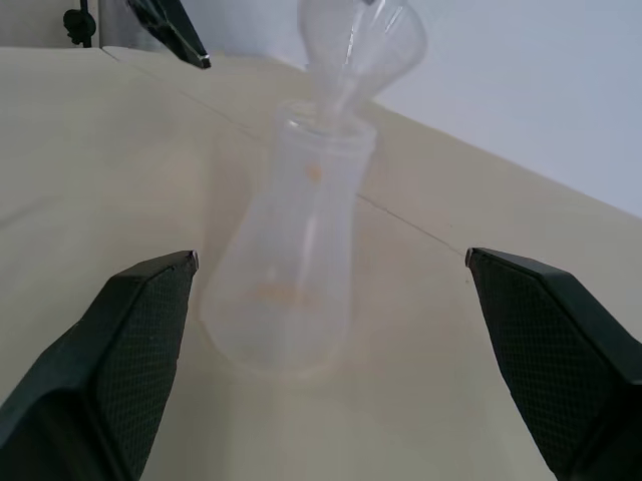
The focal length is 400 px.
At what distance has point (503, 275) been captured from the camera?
84 millimetres

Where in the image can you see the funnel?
(356, 51)

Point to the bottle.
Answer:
(291, 272)

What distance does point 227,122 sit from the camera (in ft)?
1.474

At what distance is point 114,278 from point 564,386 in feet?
0.266

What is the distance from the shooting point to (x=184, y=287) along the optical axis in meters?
0.093

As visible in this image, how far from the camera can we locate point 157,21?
0.544 ft

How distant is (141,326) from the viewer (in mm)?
68

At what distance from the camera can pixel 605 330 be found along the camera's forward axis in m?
0.062

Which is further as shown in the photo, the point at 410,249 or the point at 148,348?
the point at 410,249

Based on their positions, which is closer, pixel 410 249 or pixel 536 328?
pixel 536 328

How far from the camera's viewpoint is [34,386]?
0.055 m

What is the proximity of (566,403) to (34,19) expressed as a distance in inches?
44.82

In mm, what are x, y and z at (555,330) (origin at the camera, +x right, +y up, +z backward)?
(41, -15, -67)

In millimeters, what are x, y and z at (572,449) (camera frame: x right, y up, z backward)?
(41, -34, -63)

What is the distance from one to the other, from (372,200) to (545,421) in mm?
310

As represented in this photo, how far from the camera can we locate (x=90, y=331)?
61 millimetres
